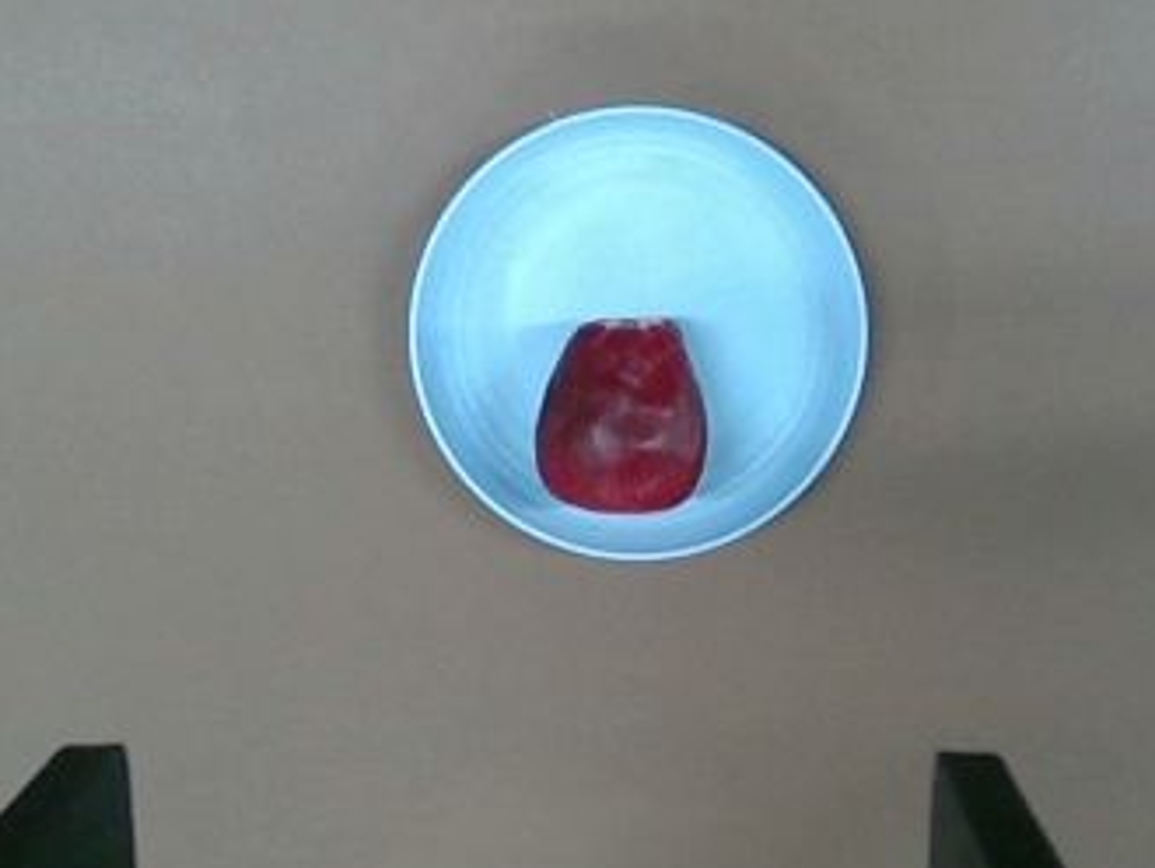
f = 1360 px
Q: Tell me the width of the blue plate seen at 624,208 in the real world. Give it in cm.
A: The width of the blue plate seen at 624,208 is 19.9 cm.
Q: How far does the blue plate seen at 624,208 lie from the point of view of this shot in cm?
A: In this image, the depth of the blue plate seen at 624,208 is roughly 60.4 cm.
